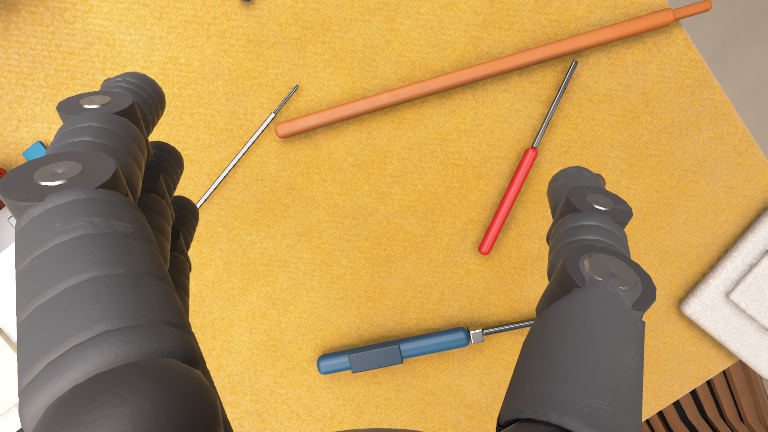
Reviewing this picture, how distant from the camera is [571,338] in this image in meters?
0.074

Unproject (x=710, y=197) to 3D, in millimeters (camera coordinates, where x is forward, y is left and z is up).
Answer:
(413, -367, 21)

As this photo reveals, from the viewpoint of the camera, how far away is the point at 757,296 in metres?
0.398

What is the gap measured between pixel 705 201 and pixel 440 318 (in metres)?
0.326

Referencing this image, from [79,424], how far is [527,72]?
1.465 ft

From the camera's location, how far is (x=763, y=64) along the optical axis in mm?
1099

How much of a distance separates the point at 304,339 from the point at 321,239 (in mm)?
123

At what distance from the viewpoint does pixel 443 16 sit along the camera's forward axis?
396mm

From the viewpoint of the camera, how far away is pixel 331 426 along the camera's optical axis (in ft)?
1.473

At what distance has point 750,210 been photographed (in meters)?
0.414

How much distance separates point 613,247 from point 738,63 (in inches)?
58.63

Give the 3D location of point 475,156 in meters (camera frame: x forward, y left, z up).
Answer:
(0.412, -0.102, 0.067)

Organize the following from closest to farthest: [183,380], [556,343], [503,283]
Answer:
1. [183,380]
2. [556,343]
3. [503,283]

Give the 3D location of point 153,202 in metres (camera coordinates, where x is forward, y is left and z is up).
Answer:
(0.101, 0.064, 0.004)

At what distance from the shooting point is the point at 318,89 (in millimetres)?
406

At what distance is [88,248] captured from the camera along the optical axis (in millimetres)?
52

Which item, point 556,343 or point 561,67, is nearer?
point 556,343

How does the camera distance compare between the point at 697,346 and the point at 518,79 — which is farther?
the point at 697,346

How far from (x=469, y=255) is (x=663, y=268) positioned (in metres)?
0.223

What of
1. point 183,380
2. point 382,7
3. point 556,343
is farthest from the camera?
point 382,7

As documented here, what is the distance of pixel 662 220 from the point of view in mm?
416

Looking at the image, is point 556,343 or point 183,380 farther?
point 556,343

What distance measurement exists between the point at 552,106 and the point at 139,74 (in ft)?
1.279
